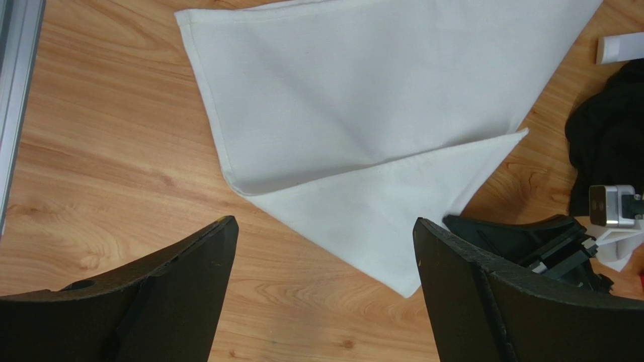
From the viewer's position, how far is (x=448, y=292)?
4.24 inches

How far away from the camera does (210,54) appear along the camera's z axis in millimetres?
284

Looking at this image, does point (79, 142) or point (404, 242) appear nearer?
point (79, 142)

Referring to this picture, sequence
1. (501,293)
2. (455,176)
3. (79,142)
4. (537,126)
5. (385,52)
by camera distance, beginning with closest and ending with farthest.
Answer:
1. (501,293)
2. (79,142)
3. (385,52)
4. (455,176)
5. (537,126)

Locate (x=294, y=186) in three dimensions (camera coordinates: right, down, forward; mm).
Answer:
(-31, 2, 322)

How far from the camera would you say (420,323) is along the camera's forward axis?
0.406m

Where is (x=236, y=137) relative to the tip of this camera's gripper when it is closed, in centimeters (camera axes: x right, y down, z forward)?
(-8.3, -6.2, 15.5)

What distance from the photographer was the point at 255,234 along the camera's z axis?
0.329 metres

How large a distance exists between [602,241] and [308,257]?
38.9 cm

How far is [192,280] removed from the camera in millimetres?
101

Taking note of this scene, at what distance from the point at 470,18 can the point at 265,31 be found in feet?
0.699

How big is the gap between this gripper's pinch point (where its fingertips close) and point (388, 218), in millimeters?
224

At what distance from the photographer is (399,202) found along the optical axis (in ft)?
1.176

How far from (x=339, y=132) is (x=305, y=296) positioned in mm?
182

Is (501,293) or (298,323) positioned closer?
(501,293)

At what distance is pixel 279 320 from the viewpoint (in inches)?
14.01

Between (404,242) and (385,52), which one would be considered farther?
(404,242)

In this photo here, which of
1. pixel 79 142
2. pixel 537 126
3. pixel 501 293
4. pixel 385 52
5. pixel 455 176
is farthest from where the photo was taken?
pixel 537 126

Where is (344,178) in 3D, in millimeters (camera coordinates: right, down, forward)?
(18, -6, 337)

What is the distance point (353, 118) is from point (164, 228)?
0.210m

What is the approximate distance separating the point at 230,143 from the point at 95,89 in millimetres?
116

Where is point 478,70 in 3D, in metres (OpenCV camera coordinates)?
(0.165, -0.124, 0.352)

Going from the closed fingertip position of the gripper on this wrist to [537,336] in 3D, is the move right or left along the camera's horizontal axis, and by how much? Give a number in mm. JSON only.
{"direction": "right", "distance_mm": 41}

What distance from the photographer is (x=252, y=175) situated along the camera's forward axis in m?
0.314

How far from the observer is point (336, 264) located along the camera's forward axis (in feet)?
1.177

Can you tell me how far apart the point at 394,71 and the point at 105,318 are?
32.1 centimetres

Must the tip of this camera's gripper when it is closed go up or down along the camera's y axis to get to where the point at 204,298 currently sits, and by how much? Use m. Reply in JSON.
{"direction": "down", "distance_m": 0.020}
